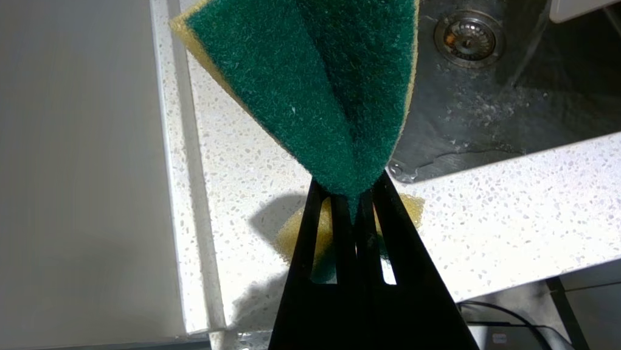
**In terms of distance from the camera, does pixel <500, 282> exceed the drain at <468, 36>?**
No.

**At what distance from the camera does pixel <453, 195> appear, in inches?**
Around 13.0 in.

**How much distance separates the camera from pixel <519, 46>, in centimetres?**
Around 64.9 cm.

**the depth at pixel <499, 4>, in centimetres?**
Around 69.1 cm.

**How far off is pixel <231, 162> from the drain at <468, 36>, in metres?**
Around 0.509 m.

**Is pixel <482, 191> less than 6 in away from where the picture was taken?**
No.

